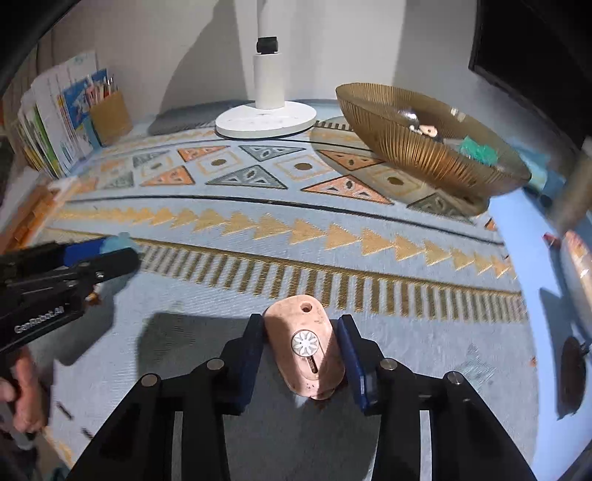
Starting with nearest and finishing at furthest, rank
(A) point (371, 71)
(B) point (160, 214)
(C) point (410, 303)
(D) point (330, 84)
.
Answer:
(C) point (410, 303) → (B) point (160, 214) → (A) point (371, 71) → (D) point (330, 84)

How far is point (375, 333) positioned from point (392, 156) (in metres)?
0.160

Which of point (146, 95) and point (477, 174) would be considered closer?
point (477, 174)

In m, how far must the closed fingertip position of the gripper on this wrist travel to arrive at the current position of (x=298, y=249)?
0.056

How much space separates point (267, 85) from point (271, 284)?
31.9 centimetres

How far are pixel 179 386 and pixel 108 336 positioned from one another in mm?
106

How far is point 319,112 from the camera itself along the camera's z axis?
1.112 ft

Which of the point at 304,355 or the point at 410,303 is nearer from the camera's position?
the point at 304,355

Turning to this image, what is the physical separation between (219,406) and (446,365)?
0.423 feet

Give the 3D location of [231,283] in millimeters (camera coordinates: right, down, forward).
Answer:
(-44, 14, 145)

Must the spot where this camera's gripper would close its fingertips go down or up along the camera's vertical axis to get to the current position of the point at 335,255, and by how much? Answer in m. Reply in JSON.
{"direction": "up", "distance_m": 0.041}

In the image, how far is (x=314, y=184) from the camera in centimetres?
20.8

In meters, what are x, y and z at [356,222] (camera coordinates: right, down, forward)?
(0.047, -0.032, 0.179)

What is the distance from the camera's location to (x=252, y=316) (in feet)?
0.385

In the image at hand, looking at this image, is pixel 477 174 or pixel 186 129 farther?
pixel 186 129

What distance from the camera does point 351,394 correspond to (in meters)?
0.105

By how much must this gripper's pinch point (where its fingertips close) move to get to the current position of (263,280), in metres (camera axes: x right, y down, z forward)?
(-0.024, -0.025, 0.017)

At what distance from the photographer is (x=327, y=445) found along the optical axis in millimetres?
89

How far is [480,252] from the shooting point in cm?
16.3

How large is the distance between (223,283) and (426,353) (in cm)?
13.8

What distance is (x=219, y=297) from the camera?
13.9 cm

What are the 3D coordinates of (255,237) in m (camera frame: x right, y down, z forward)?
(-0.032, -0.019, 0.168)

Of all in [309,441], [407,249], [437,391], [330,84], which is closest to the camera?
[437,391]

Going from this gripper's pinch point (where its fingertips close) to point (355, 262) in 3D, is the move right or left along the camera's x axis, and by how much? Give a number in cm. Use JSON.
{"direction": "right", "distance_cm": 3.8}

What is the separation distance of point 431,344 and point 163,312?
0.573 feet

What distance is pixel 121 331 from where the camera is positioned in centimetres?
12.0

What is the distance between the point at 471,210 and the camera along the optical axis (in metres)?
0.199
